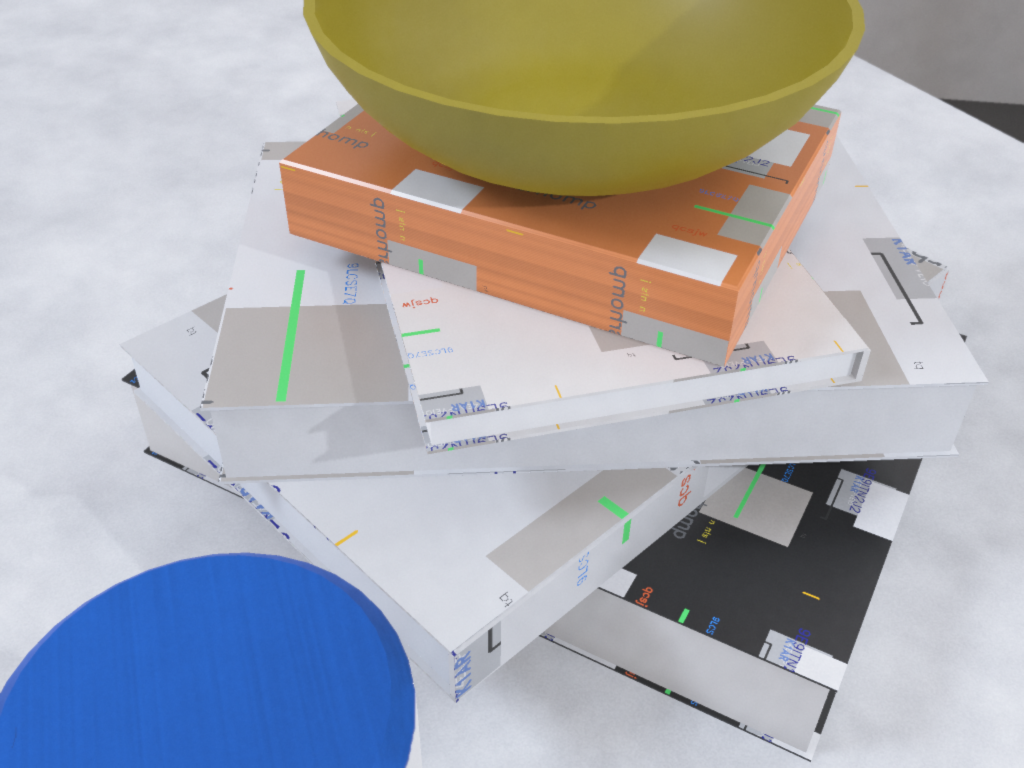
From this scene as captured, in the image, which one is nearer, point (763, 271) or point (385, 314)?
point (763, 271)

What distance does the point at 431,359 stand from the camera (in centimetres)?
27.2

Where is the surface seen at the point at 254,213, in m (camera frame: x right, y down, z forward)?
(-0.084, -0.056, 0.346)

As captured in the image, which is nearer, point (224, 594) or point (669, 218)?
point (224, 594)

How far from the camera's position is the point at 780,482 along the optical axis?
1.065 feet

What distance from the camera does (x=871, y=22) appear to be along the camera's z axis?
2481 millimetres

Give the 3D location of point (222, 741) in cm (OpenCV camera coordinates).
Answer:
(-4.8, 5.9, 17.5)

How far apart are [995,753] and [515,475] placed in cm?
15.5

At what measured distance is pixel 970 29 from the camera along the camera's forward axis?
8.072 ft

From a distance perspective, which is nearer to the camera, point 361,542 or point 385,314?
point 361,542

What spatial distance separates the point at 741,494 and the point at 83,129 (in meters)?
0.423

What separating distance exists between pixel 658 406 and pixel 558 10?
14.6cm

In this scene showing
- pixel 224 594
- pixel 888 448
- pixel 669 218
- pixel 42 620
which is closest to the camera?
pixel 224 594

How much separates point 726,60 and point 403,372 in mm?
139

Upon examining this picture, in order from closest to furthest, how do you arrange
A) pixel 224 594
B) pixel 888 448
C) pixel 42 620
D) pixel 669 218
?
1. pixel 224 594
2. pixel 669 218
3. pixel 888 448
4. pixel 42 620

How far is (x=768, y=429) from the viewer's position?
0.965 ft

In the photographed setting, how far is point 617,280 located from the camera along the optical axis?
26.8cm

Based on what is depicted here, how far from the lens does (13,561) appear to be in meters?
0.343

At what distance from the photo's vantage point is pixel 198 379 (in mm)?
326

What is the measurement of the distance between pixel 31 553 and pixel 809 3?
0.297 meters

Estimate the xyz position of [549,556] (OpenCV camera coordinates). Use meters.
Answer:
(0.010, 0.045, 0.275)

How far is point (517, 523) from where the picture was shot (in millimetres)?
283

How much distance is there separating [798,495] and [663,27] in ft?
0.503
